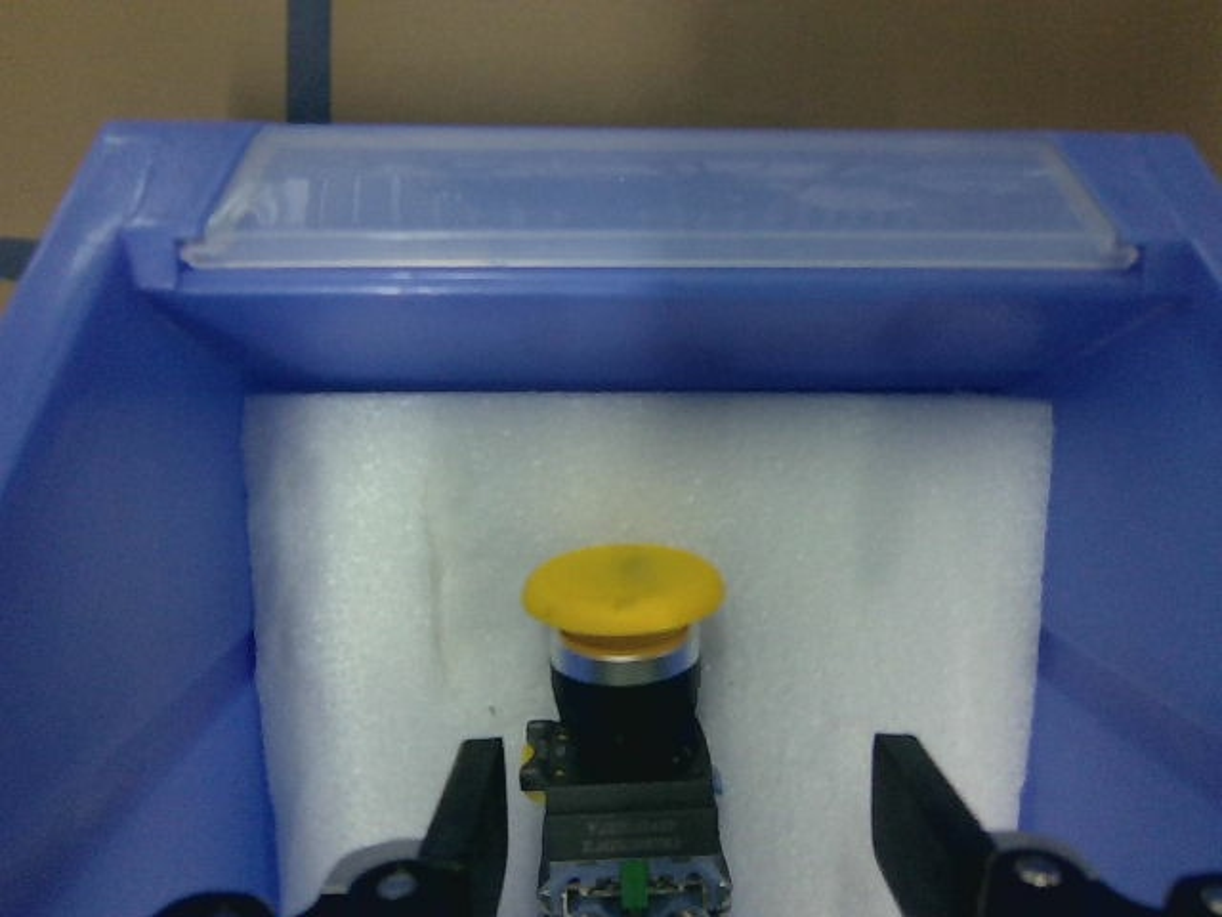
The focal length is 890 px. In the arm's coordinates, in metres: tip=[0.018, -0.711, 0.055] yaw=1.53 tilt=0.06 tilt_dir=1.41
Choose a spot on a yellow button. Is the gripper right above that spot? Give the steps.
Yellow button: at (613, 591)
Spot straight below the gripper: (679, 759)
Gap right in the image ~ -0.012 m
Gap up in the image ~ 0.034 m
Image right, in the arm's axes = (cos(yaw), sin(yaw)) = (cos(1.53), sin(1.53)) = (0.041, 0.999)
Image up, in the arm's axes = (-sin(yaw), cos(yaw)) = (-0.999, 0.041)
Move = gap right * image right + gap up * image up = -0.012 * (0.041, 0.999) + 0.034 * (-0.999, 0.041) = (-0.034, -0.011) m
New position = tip + move = (0.018, -0.711) + (-0.034, -0.011) = (-0.016, -0.722) m
Length of the move = sqrt((-0.034)**2 + (-0.011)**2) = 0.036 m
Lined up (within 0.02 m)? 0.036 >= 0.02, so no
